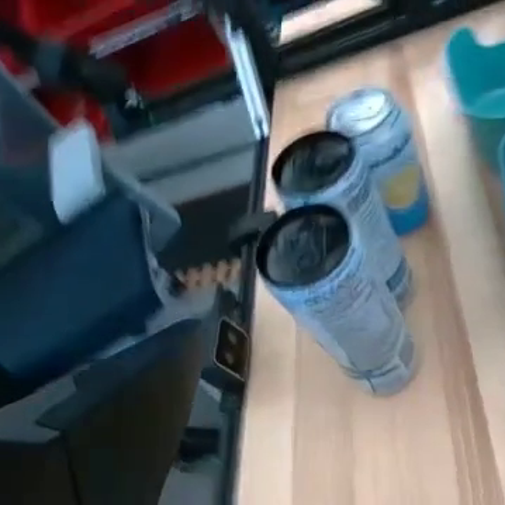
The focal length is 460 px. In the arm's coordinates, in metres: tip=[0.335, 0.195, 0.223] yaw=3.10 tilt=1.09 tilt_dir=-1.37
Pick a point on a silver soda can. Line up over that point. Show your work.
Silver soda can: at (322, 284)
Spot straight below the gripper: (495, 501)
Gap right in the picture ≈ -0.044 m
Gap up in the picture ≈ 0.075 m
Picture right, in the arm's axes = (cos(yaw), sin(yaw)) = (cos(3.10), sin(3.10)) = (-0.999, 0.042)
Picture up, in the arm's axes = (-sin(yaw), cos(yaw)) = (-0.042, -0.999)
Move = gap right × picture right + gap up × picture up = -0.044 × (-0.999, 0.042) + 0.075 × (-0.042, -0.999) = (0.041, -0.077) m
Goal = tip + move = (0.335, 0.195) + (0.041, -0.077) = (0.376, 0.118) m
Length of the move = √(0.041² + (-0.077)²) = 0.087 m
Already lined up (within 0.02 m)? 0.087 ≥ 0.02, so no
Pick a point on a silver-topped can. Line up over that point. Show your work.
Silver-topped can: at (366, 116)
Spot straight below the gripper: (495, 501)
Gap right in the picture ≈ -0.019 m
Gap up in the picture ≈ 0.234 m
Picture right, in the arm's axes = (cos(yaw), sin(yaw)) = (cos(3.10), sin(3.10)) = (-0.999, 0.042)
Picture up, in the arm's axes = (-sin(yaw), cos(yaw)) = (-0.042, -0.999)
Move = gap right × picture right + gap up × picture up = -0.019 × (-0.999, 0.042) + 0.234 × (-0.042, -0.999) = (0.009, -0.235) m
Goal = tip + move = (0.335, 0.195) + (0.009, -0.235) = (0.344, -0.040) m
Length of the move = √(0.009² + (-0.235)²) = 0.235 m
Already lined up (within 0.02 m)? 0.235 ≥ 0.02, so no
